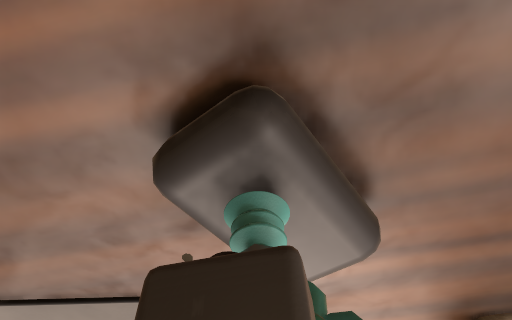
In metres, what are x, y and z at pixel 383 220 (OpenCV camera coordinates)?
(0.065, 0.031, 0.174)

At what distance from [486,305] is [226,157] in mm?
228

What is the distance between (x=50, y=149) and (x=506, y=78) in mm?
180

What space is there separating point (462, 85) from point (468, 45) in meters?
0.016

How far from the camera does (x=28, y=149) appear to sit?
0.460ft

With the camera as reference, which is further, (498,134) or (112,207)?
(112,207)

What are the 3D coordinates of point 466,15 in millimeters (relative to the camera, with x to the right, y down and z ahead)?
(69, -47, 111)

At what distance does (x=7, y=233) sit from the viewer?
0.565 feet

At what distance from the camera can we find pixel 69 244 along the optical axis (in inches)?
7.05

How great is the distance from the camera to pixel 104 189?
155 mm

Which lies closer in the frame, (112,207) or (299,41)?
(299,41)

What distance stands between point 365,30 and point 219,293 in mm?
96

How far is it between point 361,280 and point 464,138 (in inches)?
4.25

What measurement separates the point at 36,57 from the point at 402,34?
0.124 metres

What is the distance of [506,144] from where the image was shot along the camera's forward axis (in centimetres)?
14.5

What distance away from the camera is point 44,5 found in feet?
0.348

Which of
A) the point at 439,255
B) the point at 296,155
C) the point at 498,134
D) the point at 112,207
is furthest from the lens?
the point at 439,255

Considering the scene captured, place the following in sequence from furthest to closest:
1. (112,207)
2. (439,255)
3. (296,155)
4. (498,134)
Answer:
1. (439,255)
2. (112,207)
3. (498,134)
4. (296,155)

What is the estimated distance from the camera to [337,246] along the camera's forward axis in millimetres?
141

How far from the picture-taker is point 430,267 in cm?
20.1

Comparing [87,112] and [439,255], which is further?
[439,255]

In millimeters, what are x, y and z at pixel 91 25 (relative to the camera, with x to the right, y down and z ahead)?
(-53, -43, 110)

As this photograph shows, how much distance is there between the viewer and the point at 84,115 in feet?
0.429
